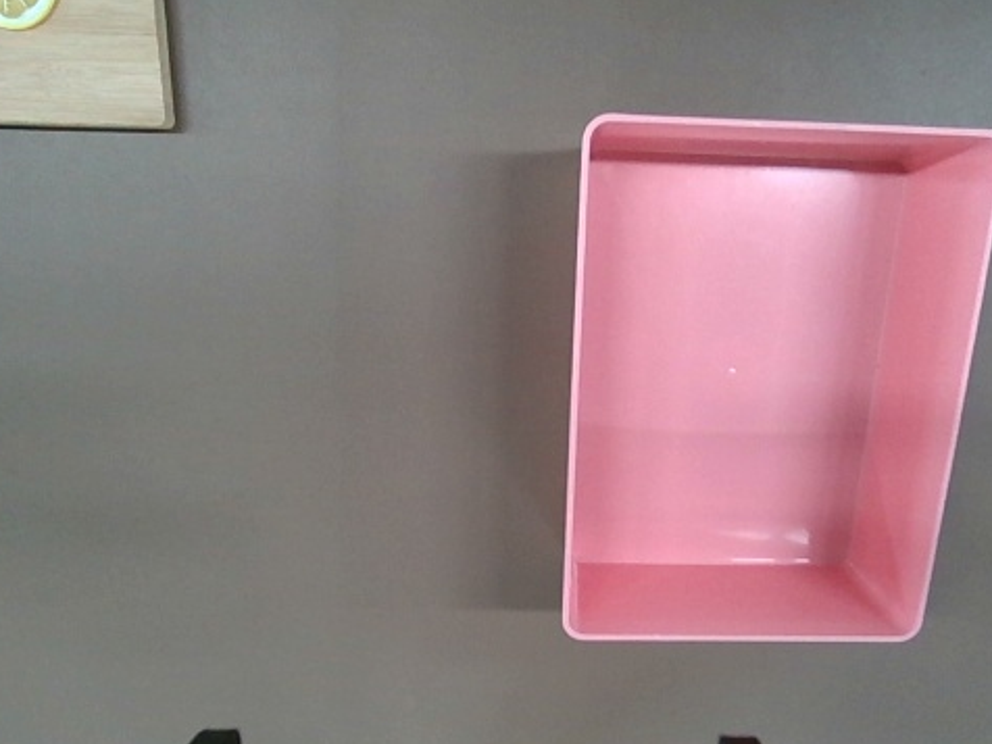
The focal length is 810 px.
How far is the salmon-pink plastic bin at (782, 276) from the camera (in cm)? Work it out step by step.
True size ≈ 25.1 cm
Edge pixels: (575, 375), (964, 392)
Apparent size = √((964 - 575)² + (392 - 375)²) = 389 px
Distance = focal length · true size / apparent size = 810 · 25.1 / 389 = 52.3 cm
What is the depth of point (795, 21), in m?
0.516
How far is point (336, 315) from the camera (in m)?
0.561
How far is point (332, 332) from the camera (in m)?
0.564
